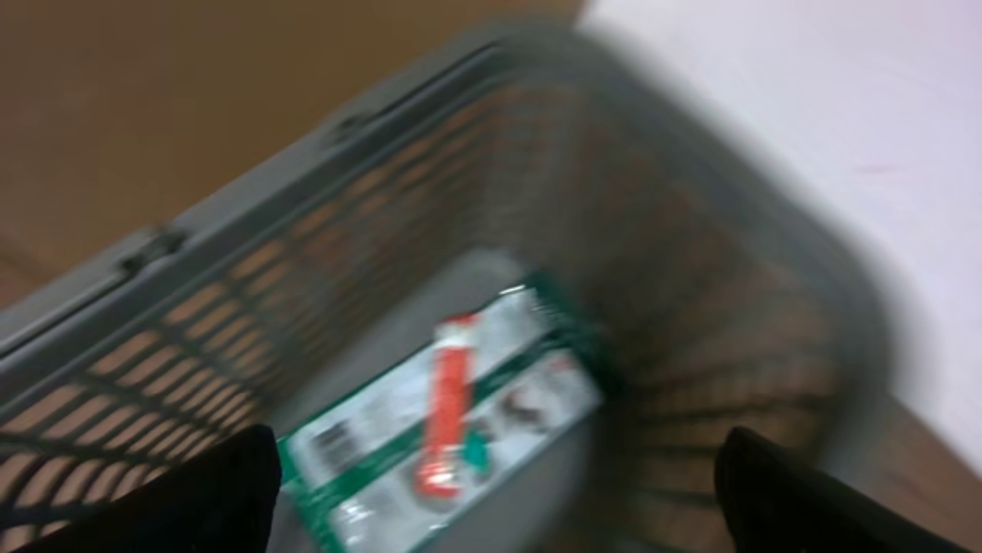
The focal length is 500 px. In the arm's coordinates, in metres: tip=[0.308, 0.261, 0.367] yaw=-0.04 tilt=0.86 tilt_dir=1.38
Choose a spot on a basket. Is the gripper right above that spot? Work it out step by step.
Basket: at (513, 163)
Going straight down, the gripper lands at: (418, 475)
Gap right in the image ≈ 0.052 m
Gap up in the image ≈ 0.224 m
Image right, in the arm's axes = (cos(yaw), sin(yaw)) = (cos(-0.04), sin(-0.04)) = (0.999, -0.040)
Image up, in the arm's axes = (-sin(yaw), cos(yaw)) = (0.040, 0.999)
Move = gap right × image right + gap up × image up = 0.052 × (0.999, -0.040) + 0.224 × (0.040, 0.999) = (0.061, 0.222) m
New position = tip + move = (0.308, 0.261) + (0.061, 0.222) = (0.369, 0.483) m
Length of the move = √(0.061² + 0.222²) = 0.230 m
Lined up (within 0.02 m)? 0.230 ≥ 0.02, so no
